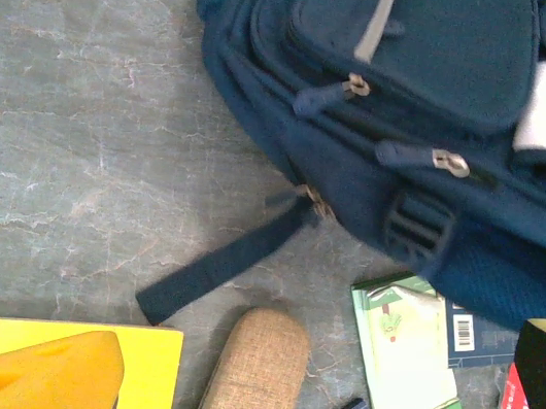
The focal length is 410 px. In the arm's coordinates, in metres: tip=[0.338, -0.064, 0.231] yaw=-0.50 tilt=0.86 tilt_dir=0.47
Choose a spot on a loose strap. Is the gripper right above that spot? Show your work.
Loose strap: pixel (225, 264)
Where the gripper would land: (145, 304)
Offset right in the image ~ 0.055 m
Offset up in the image ~ 0.028 m
Image right, in the arm's axes = (cos(yaw), sin(yaw)) = (cos(-0.50), sin(-0.50)) = (0.878, -0.479)
Image up, in the arm's axes = (-sin(yaw), cos(yaw)) = (0.479, 0.878)
Move = offset right * image right + offset up * image up = 0.055 * (0.878, -0.479) + 0.028 * (0.479, 0.878) = (0.062, -0.002) m
Target = tip + move = (0.338, -0.064) + (0.062, -0.002) = (0.400, -0.066) m
Distance to move = sqrt(0.062**2 + (-0.002)**2) = 0.062 m
Lined up (within 0.02 m)? 0.062 >= 0.02, so no
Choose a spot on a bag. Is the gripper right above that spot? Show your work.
Bag: pixel (431, 98)
Where the gripper would land: (145, 304)
Offset right in the image ~ 0.112 m
Offset up in the image ~ 0.112 m
Image right, in the arm's axes = (cos(yaw), sin(yaw)) = (cos(-0.50), sin(-0.50)) = (0.878, -0.479)
Image up, in the arm's axes = (-sin(yaw), cos(yaw)) = (0.479, 0.878)
Move = offset right * image right + offset up * image up = 0.112 * (0.878, -0.479) + 0.112 * (0.479, 0.878) = (0.152, 0.045) m
Target = tip + move = (0.338, -0.064) + (0.152, 0.045) = (0.490, -0.019) m
Distance to move = sqrt(0.152**2 + 0.045**2) = 0.159 m
Lined up (within 0.02 m)? 0.159 >= 0.02, so no
